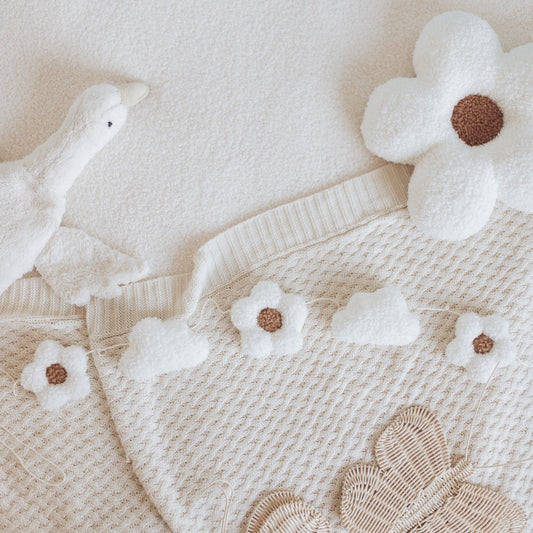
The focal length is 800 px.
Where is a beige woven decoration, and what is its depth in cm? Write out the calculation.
Position in the image: (422, 487)
Endpoints: (352, 469), (524, 515)
Apparent size = √((524 − 352)² + (515 − 469)²) = 178 px
Actual size ≈ 21.0 cm
Depth = focal length × actual size / apparent size = 800 × 21.0 / 178 = 94.4 cm
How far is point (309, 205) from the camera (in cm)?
96.1
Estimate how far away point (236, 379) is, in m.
0.947
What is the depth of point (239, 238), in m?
0.961
